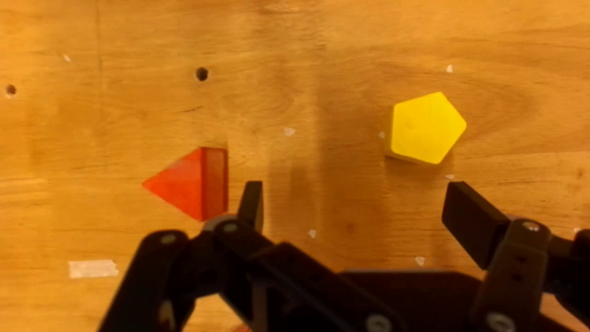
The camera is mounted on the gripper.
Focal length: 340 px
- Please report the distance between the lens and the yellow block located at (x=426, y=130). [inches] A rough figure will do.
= 7
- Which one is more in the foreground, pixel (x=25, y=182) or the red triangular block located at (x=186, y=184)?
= red triangular block located at (x=186, y=184)
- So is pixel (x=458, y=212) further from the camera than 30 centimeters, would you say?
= No
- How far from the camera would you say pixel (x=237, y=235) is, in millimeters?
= 110
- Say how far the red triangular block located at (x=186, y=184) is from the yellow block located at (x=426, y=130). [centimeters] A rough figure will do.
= 14
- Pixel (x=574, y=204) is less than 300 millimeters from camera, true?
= Yes
